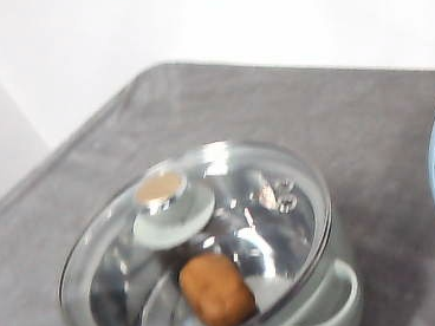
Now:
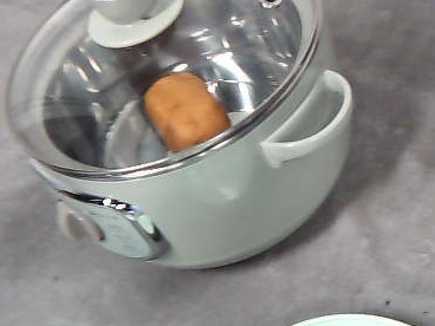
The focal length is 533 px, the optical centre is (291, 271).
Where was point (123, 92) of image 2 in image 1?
[156, 270]
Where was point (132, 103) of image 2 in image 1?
[164, 278]
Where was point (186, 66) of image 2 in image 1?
[213, 240]
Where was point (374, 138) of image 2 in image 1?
[385, 303]
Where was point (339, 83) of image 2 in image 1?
[347, 273]
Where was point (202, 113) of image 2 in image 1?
[229, 292]
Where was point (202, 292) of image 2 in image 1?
out of view
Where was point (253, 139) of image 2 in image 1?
out of view
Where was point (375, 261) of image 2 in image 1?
out of view
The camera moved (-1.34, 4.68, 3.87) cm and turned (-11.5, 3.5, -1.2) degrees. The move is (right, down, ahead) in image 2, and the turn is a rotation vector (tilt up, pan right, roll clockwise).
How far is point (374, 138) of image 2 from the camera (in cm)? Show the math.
Match in image 1: (385, 303)
Lens distortion: small
Without the rotation = (385, 303) rotated by (11.5, -3.5, 1.2) degrees = (353, 197)
Shift in y = 197 - 138 = 59 px
Pixels from centre = 197 - 271 = -74 px
Depth = (focal length * move down - pixels from centre * move ahead) / shift = (533 * 4.68 - (-74) * 3.87) / 59 = (2494.44 - (-286.38)) / 59 = 2780.82 / 59 = 47.1 cm
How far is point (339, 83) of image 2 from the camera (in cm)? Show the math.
Match in image 1: (347, 273)
Lens distortion: small
Without the rotation = (347, 273) rotated by (11.5, -3.5, 1.2) degrees = (316, 166)
Shift in y = 166 - 83 = 83 px
Pixels from centre = 166 - 271 = -105 px
Depth = (focal length * move down - pixels from centre * move ahead) / shift = (533 * 4.68 - (-105) * 3.87) / 83 = (2494.44 - (-406.35)) / 83 = 2900.79 / 83 = 34.9 cm
